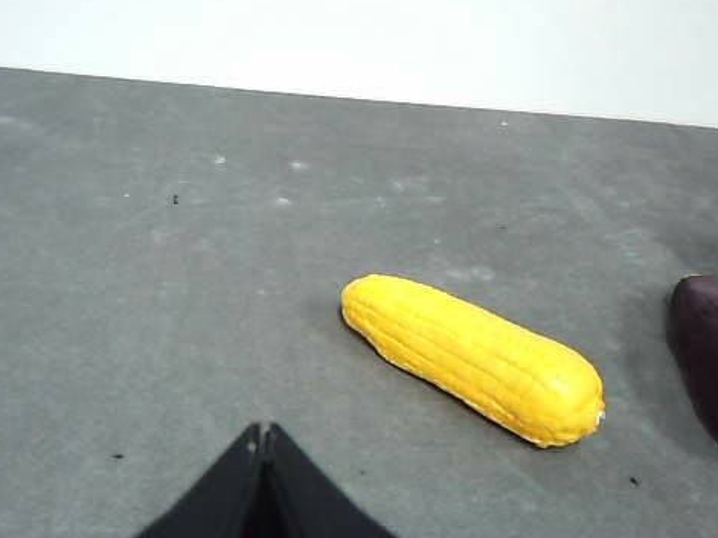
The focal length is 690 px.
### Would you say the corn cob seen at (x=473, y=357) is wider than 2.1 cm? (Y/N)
Y

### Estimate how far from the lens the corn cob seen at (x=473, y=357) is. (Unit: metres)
Around 0.309 m.

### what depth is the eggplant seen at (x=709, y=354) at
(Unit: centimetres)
The depth is 34.5 cm.

